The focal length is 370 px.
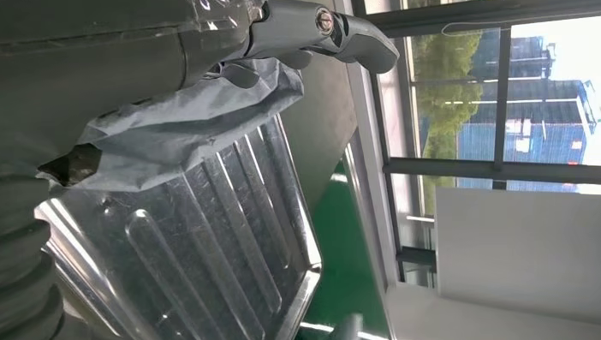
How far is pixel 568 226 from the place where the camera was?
2524 mm

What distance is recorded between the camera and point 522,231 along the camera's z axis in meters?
2.666

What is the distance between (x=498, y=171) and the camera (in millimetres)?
2680

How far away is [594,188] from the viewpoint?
8.011 feet

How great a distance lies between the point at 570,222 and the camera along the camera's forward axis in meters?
2.510
